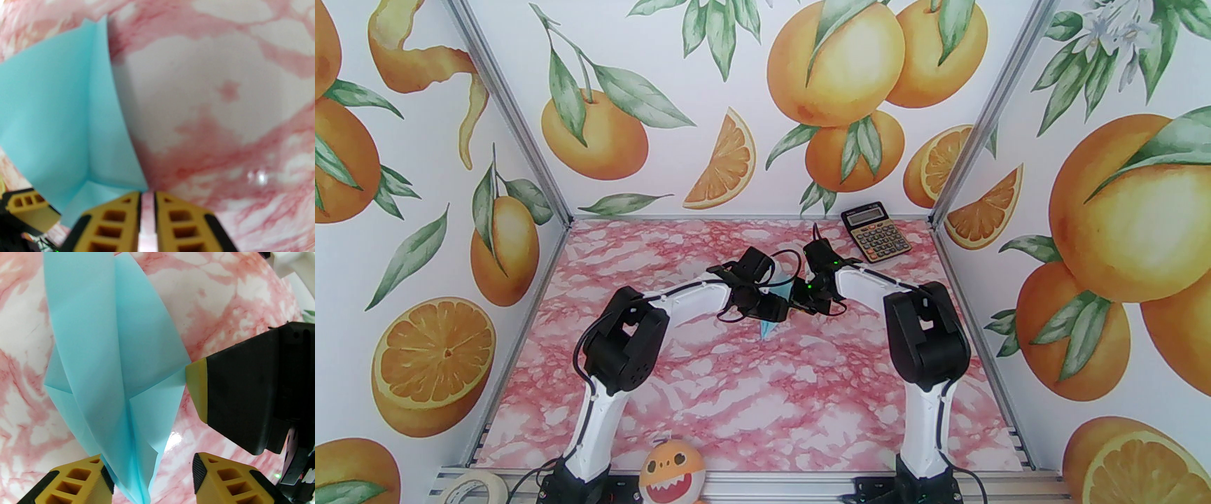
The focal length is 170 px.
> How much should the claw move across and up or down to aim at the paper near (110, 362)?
1.8 centimeters left, then 4.7 centimeters up
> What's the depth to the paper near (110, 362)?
~9.7 centimeters
